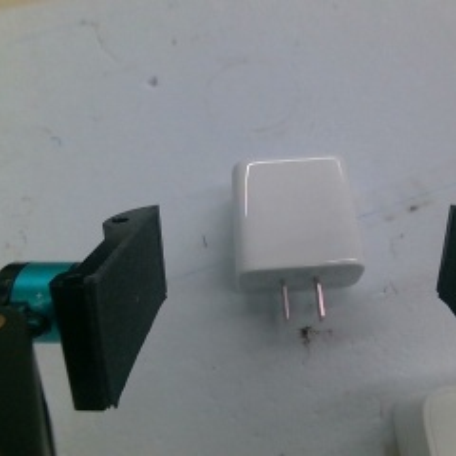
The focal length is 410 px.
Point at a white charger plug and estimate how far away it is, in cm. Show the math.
Pixel: (297, 242)
Endpoints: (294, 160), (301, 287)
Size in pixels = √((301 − 294)² + (287 − 160)²) = 127 px
Physical size ≈ 5.0 cm
Distance from the camera = focal length × physical size / size in pixels = 410 × 5.0 / 127 = 16.1 cm
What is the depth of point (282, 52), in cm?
23.2
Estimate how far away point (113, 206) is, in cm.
18.8
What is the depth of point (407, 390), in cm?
15.1
